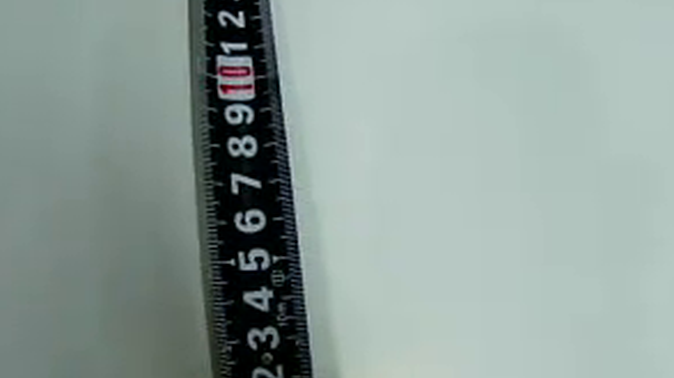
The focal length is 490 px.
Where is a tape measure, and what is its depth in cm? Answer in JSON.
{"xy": [251, 225], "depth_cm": 12.0}
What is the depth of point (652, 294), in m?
0.13
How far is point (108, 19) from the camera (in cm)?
15.0
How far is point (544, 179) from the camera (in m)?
0.14
